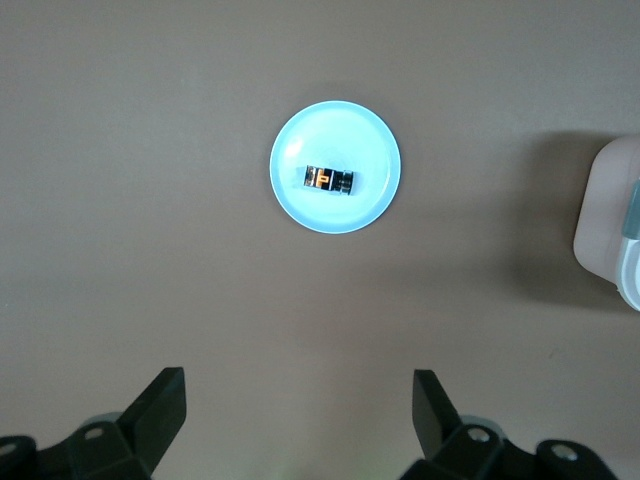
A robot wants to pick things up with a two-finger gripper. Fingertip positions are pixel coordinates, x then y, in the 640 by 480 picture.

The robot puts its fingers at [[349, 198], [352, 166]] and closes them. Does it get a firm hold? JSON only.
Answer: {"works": true}

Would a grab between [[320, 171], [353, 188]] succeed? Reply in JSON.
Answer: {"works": false, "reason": "finger_hits_object"}

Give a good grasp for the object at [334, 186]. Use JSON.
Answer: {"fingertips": [[326, 196], [332, 162]]}

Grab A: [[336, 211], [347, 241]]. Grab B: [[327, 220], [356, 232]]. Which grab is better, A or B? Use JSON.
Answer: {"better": "A", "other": "finger_hits_object"}

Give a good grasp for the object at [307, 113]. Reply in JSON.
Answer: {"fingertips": [[375, 170], [406, 165]]}

